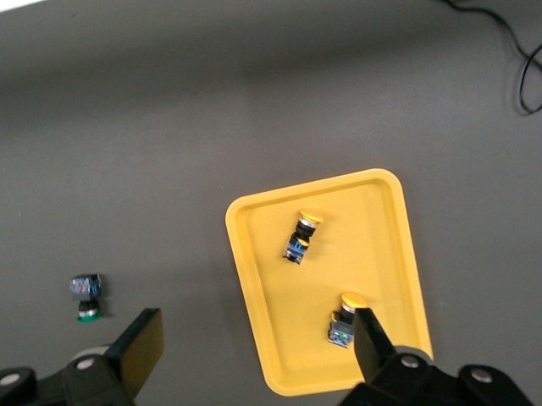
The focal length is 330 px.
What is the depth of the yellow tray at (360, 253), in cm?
50.4
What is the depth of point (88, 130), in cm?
54.4
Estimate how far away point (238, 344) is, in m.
0.561
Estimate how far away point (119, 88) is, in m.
0.528
